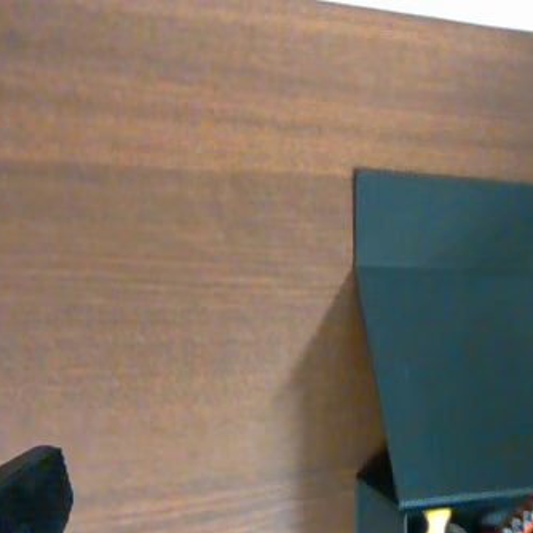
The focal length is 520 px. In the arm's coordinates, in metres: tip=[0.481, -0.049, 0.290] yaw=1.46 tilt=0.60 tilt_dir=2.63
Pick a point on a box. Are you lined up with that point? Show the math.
Box: pixel (495, 393)
Going straight down, the gripper lands at: (210, 369)
Error right in the picture ≈ 0.207 m
Error up in the picture ≈ -0.016 m
Picture right, in the arm's axes = (cos(yaw), sin(yaw)) = (cos(1.46), sin(1.46)) = (0.111, 0.994)
Picture up, in the arm's axes = (-sin(yaw), cos(yaw)) = (-0.994, 0.111)
Move = error right × picture right + error up × picture up = 0.207 × (0.111, 0.994) + (-0.016) × (-0.994, 0.111) = (0.039, 0.204) m
Goal = tip + move = (0.481, -0.049) + (0.039, 0.204) = (0.520, 0.155) m
Length of the move = √(0.039² + 0.204²) = 0.208 m
Lined up (within 0.02 m)? 0.208 ≥ 0.02, so no
